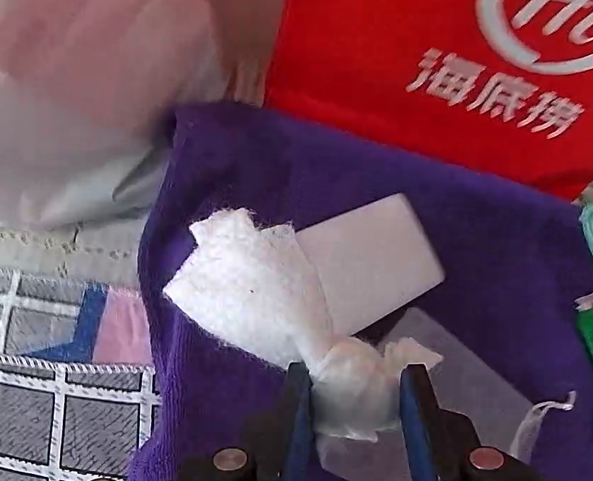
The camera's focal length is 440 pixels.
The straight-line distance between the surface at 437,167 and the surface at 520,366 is 12 centimeters.
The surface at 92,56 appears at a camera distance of 12 centimeters.
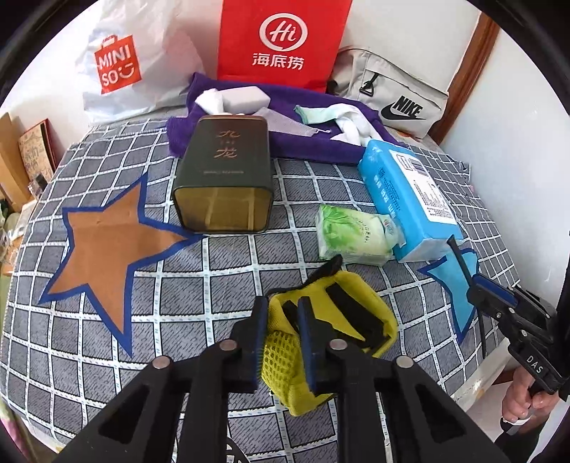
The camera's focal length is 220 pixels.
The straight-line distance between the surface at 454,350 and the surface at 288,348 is 22 centimeters.
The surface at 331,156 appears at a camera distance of 27 centimeters.
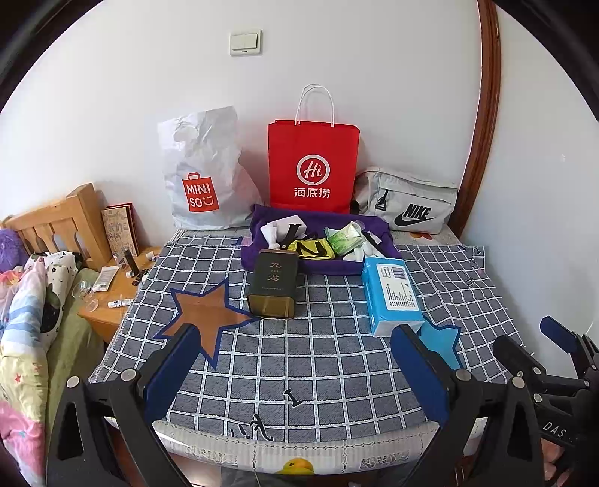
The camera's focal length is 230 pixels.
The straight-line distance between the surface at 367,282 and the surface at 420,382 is 36 centimeters.
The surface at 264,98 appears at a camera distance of 53 centimeters.
